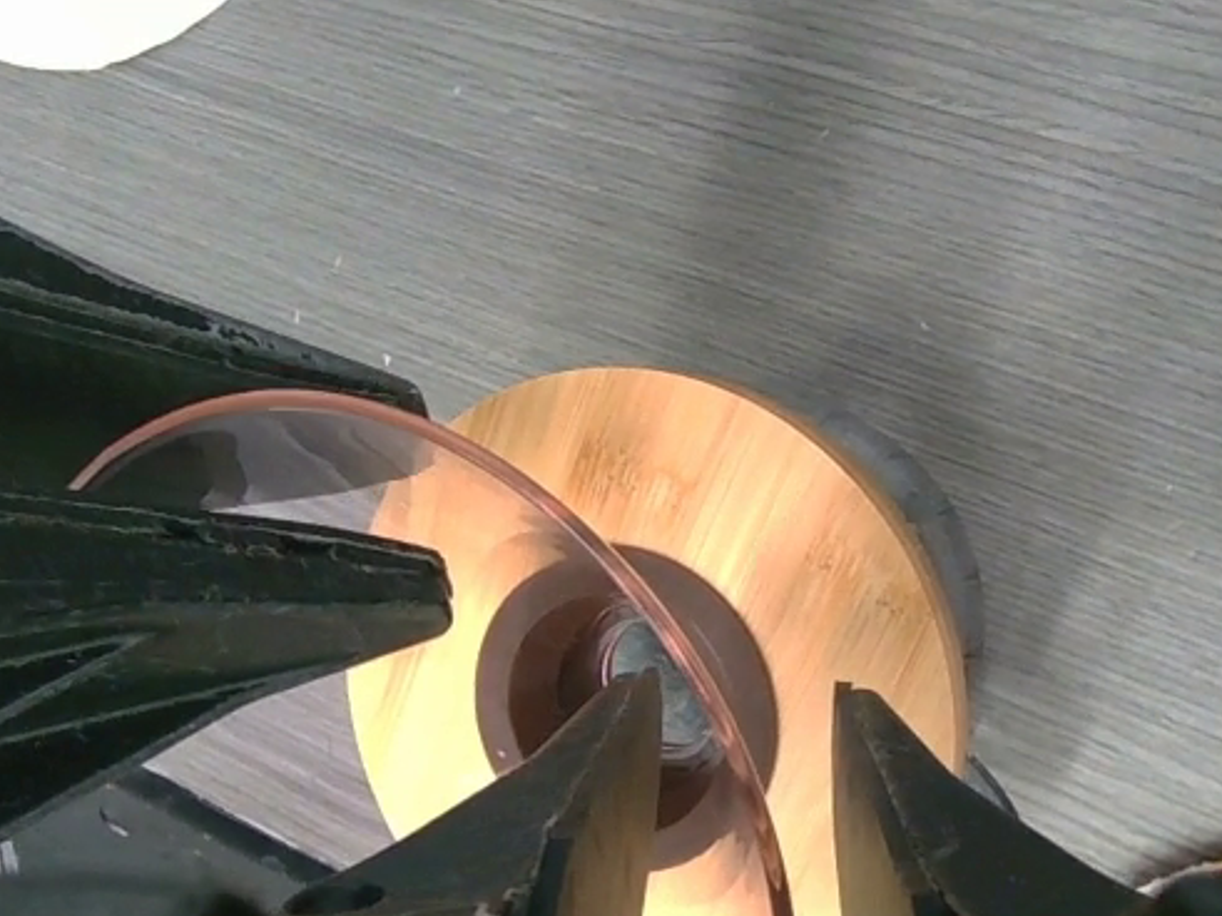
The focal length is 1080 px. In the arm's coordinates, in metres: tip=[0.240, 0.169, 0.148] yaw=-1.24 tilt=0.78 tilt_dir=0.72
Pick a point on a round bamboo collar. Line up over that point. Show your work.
Round bamboo collar: pixel (797, 526)
Spot straight below the gripper: (807, 651)
Offset right in the picture ≈ -0.001 m
Offset up in the picture ≈ 0.021 m
Picture right, in the arm's axes = (cos(yaw), sin(yaw)) = (cos(-1.24), sin(-1.24)) = (0.325, -0.946)
Picture up, in the arm's axes = (-sin(yaw), cos(yaw)) = (0.946, 0.325)
Move = offset right × picture right + offset up × picture up = -0.001 × (0.325, -0.946) + 0.021 × (0.946, 0.325) = (0.020, 0.008) m
Target = tip + move = (0.240, 0.169) + (0.020, 0.008) = (0.260, 0.177) m
Length of the move = √(0.020² + 0.008²) = 0.022 m
Lined up to begin with (within 0.02 m)? 0.022 ≥ 0.02, so no
